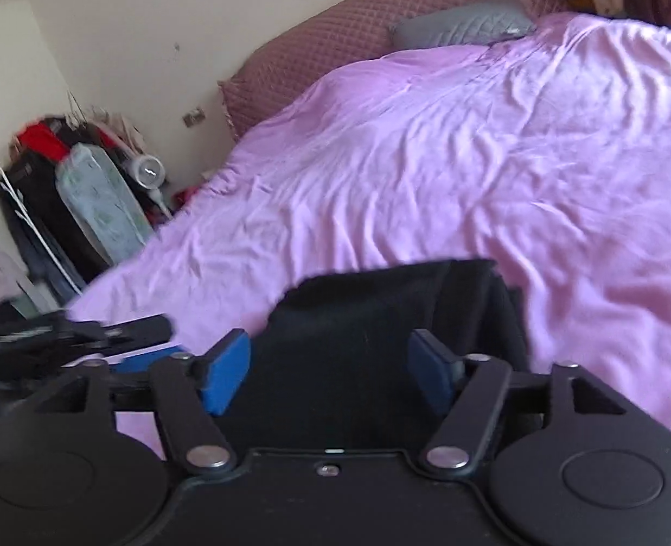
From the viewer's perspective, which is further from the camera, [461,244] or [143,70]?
[143,70]

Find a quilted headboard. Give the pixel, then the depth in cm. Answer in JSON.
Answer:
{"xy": [326, 52], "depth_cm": 180.4}

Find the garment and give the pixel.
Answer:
(381, 330)

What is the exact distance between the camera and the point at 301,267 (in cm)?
54.7

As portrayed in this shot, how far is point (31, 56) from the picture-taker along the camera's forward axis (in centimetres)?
214.4

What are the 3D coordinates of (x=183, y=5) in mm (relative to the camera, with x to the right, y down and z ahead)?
(-962, -1675, 2003)

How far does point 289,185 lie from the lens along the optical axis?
93.1cm

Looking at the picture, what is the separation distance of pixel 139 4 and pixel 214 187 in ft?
5.77

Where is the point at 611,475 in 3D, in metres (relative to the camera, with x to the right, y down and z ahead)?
(0.044, 0.033, 0.047)

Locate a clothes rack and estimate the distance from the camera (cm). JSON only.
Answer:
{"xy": [71, 199], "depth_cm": 170.0}

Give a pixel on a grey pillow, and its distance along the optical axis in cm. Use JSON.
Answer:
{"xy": [462, 25], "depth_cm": 136.0}

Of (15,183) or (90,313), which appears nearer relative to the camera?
(90,313)

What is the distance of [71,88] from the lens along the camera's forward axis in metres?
2.47

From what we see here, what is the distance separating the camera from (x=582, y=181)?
378 mm

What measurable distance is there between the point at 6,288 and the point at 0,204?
28.65 inches

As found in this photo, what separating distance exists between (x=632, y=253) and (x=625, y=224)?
43mm

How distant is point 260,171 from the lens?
139.9 cm

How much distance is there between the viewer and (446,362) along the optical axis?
0.10 meters

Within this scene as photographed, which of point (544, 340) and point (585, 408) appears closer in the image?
point (585, 408)

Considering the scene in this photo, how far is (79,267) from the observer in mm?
2101

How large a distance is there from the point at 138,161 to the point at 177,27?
91.5cm
